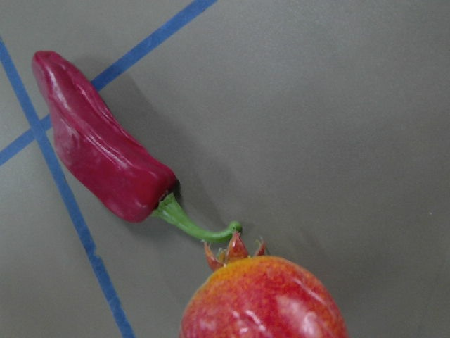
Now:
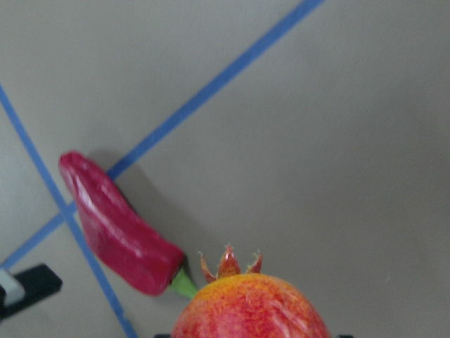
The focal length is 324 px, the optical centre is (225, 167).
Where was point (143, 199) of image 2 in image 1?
[131, 114]
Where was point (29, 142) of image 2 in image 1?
[1, 47]
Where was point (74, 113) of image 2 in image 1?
[58, 13]
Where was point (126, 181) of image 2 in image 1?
[113, 93]
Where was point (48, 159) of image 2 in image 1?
[22, 66]
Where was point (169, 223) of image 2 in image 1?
[159, 143]
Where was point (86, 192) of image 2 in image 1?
[63, 92]
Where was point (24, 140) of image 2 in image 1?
out of view
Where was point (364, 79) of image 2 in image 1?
out of view
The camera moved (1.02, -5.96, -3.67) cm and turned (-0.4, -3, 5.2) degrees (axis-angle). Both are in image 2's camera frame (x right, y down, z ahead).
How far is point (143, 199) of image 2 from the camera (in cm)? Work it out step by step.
In image 1: (131, 114)
Lens distortion: small
Without the rotation = (131, 114) rotated by (0.4, 3, -5.2) degrees = (145, 120)
Disparity in y = 120 - 199 = -79 px
Pixels from centre = 120 - 167 = -47 px
Depth = (focal length · move down - pixels from centre · move ahead) / disparity = (324 · (-5.96) - (-47) · (-3.67)) / (-79) = (-1931.04 - 172.49) / (-79) = -2103.53 / (-79) = 26.6 cm
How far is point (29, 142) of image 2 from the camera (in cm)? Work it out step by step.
In image 1: (1, 47)
Lens distortion: small
Without the rotation = (1, 47) rotated by (0.4, 3, -5.2) degrees = (15, 68)
Disparity in y = 68 - 142 = -74 px
Pixels from centre = 68 - 167 = -99 px
Depth = (focal length · move down - pixels from centre · move ahead) / disparity = (324 · (-5.96) - (-99) · (-3.67)) / (-74) = (-1931.04 - 363.33) / (-74) = -2294.37 / (-74) = 31.0 cm
